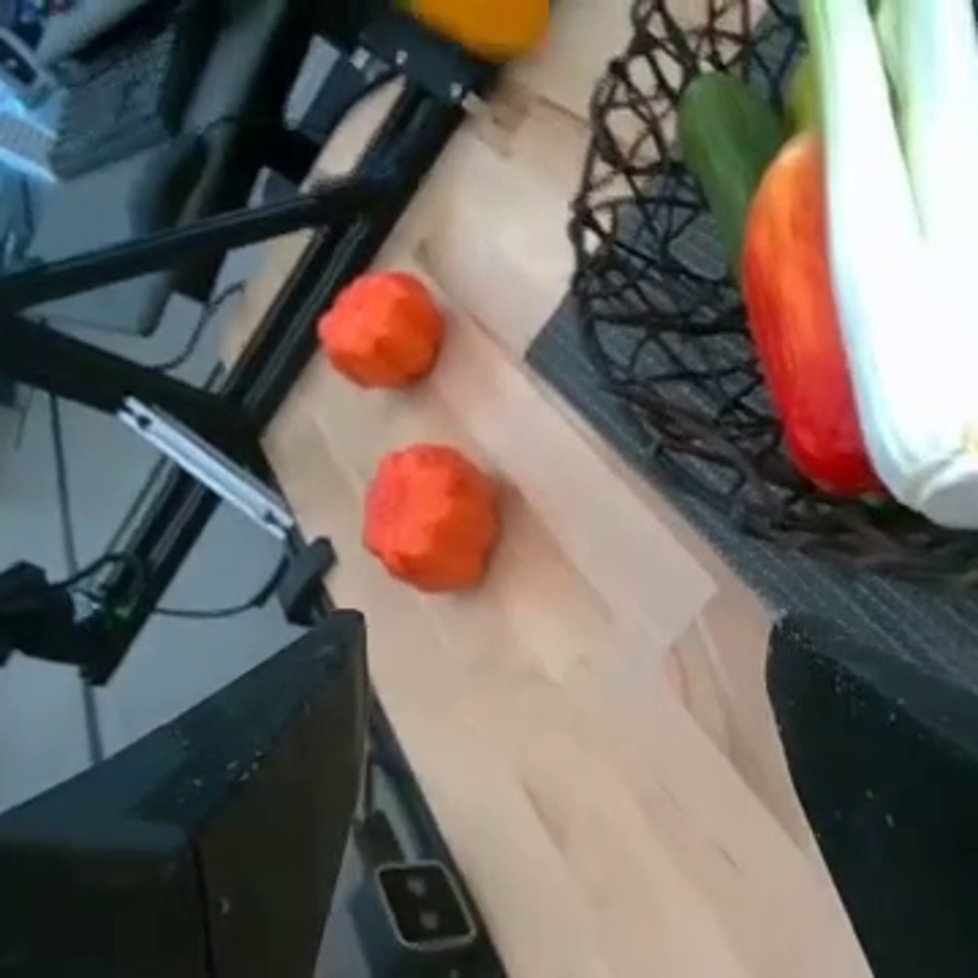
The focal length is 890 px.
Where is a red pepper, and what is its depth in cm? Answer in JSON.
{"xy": [800, 300], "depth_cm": 25.6}
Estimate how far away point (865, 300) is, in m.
0.210
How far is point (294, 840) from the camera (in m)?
0.077
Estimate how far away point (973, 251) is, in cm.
20.0
